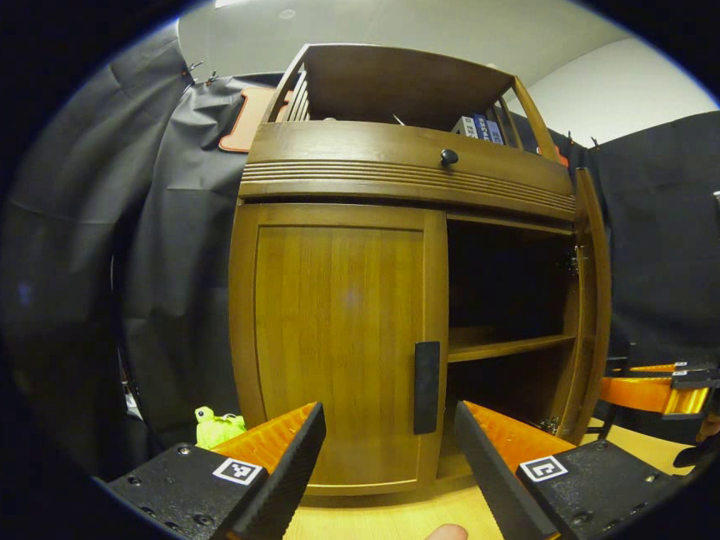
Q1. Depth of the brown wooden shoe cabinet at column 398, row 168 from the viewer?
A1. 0.338 metres

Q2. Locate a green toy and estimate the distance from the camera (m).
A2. column 216, row 426, 0.367 metres

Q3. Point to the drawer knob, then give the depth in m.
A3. column 448, row 156, 0.332 metres

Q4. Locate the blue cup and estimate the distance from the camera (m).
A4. not in this picture

